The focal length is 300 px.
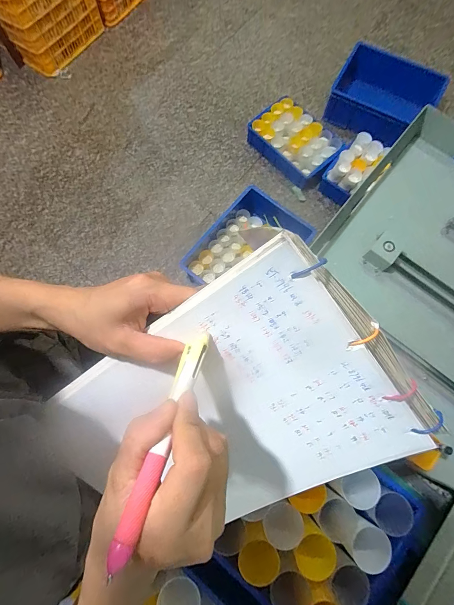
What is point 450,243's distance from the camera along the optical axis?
2.494ft

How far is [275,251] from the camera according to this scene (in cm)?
19.2

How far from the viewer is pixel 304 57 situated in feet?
5.113

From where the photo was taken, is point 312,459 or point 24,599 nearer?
point 24,599

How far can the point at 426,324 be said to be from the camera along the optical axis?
2.407 ft

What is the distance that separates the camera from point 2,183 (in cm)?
139.0

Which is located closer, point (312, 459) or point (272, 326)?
point (272, 326)

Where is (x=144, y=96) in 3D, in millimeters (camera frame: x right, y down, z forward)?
(-415, -1034, 1525)

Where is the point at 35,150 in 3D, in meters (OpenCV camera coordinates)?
(-0.924, -0.734, 1.466)

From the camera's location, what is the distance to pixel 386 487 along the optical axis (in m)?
0.508

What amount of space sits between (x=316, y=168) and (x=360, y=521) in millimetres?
1277

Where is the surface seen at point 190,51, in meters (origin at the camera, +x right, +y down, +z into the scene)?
(-0.192, -1.307, 1.580)

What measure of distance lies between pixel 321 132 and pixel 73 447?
1473 millimetres

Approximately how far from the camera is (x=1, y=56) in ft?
5.010

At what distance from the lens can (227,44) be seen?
63.28 inches

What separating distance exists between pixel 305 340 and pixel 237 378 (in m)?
0.064

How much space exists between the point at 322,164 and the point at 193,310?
132.3cm

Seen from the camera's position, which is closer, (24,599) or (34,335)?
(24,599)

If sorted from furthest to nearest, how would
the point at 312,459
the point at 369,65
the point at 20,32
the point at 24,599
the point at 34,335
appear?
the point at 20,32 → the point at 369,65 → the point at 34,335 → the point at 312,459 → the point at 24,599

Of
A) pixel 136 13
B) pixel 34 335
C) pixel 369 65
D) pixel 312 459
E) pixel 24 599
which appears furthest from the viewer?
pixel 136 13

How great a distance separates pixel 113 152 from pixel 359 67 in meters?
1.128

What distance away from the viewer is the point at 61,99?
1.563m

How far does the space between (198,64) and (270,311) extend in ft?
6.033
